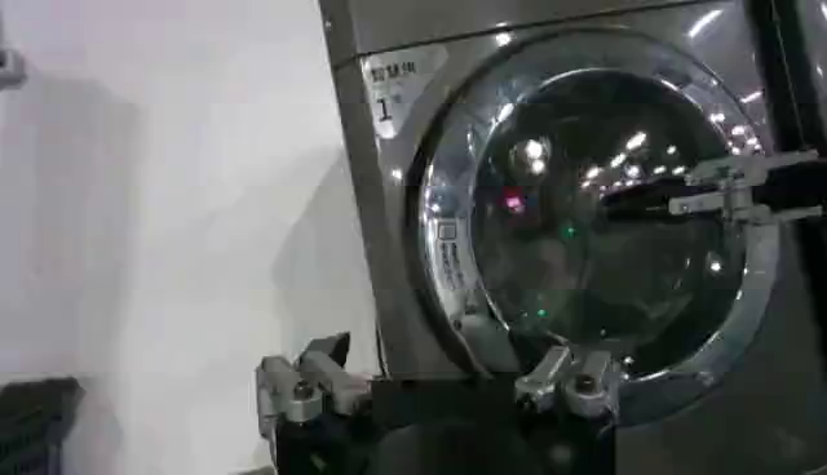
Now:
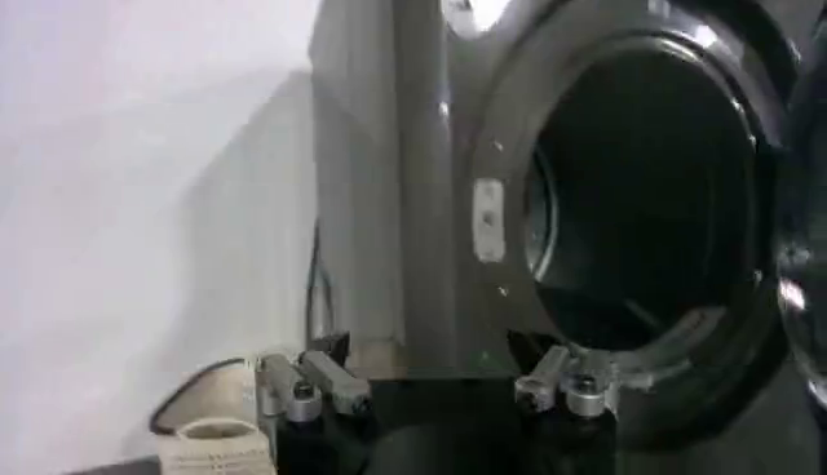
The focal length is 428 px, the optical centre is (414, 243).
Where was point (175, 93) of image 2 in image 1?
[258, 184]
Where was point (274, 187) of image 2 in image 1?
[338, 242]
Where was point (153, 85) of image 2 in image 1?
[243, 182]
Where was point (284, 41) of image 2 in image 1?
[330, 126]
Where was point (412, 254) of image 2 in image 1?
[380, 288]
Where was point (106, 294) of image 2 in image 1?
[230, 341]
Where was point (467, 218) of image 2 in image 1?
[414, 257]
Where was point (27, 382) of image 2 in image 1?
[189, 409]
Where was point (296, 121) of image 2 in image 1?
[347, 186]
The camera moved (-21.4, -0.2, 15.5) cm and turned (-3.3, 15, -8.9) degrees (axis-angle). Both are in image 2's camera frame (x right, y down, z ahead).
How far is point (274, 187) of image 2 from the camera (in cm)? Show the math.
Same point in image 1: (338, 242)
Lens distortion: small
With the camera's turn undone = (338, 242) rotated by (3.3, -15, 8.9) degrees = (217, 194)
Shift in x = 217 − 274 = -57 px
Pixels from centre = 217 − 414 = -197 px
Depth = (focal length × move right − pixels from centre × move ahead) ÷ shift = (428 × (-21.4) − (-197) × 15.5) ÷ (-57) = (-9159.2 − (-3053.5)) ÷ (-57) = -6105.7 ÷ (-57) = 107.1 cm
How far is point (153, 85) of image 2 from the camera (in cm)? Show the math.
Same point in image 1: (243, 182)
Lens distortion: small
With the camera's turn undone = (243, 182) rotated by (3.3, -15, 8.9) degrees = (108, 105)
Shift in x = 108 − 153 = -45 px
Pixels from centre = 108 − 414 = -306 px
Depth = (focal length × move right − pixels from centre × move ahead) ÷ shift = (428 × (-21.4) − (-306) × 15.5) ÷ (-45) = (-9159.2 − (-4743)) ÷ (-45) = -4416.2 ÷ (-45) = 98.1 cm
